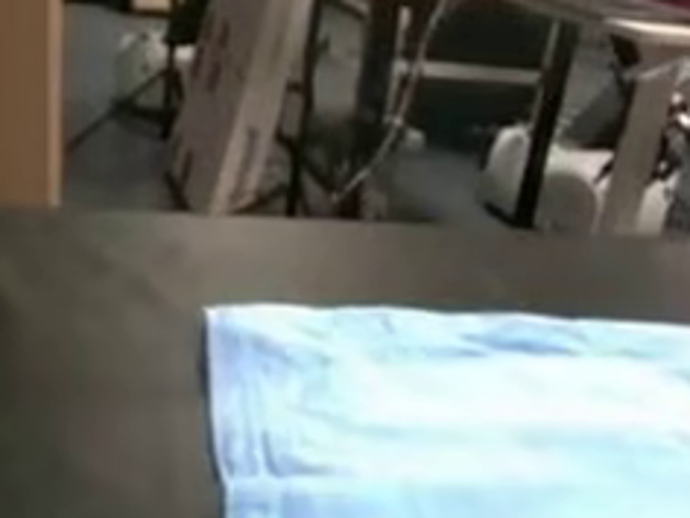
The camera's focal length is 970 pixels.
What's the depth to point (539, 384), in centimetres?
42.1
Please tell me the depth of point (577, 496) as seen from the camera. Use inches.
13.7
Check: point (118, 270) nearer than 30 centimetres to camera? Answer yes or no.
no
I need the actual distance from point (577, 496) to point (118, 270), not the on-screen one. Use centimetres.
24.2
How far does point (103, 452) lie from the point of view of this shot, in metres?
0.332
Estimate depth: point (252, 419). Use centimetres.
36.0
